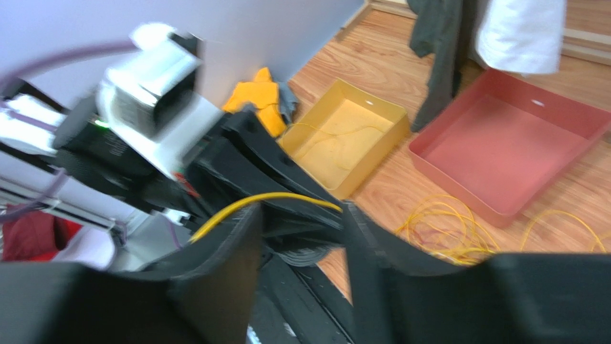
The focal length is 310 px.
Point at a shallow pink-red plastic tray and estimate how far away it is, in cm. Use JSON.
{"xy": [512, 133], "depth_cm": 50.5}
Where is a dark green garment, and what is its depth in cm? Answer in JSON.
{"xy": [442, 31], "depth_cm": 38.9}
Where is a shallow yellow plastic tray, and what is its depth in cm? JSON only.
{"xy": [344, 135], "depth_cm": 65.2}
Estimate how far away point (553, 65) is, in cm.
34.5
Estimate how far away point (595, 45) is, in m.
0.48
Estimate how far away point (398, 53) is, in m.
0.70
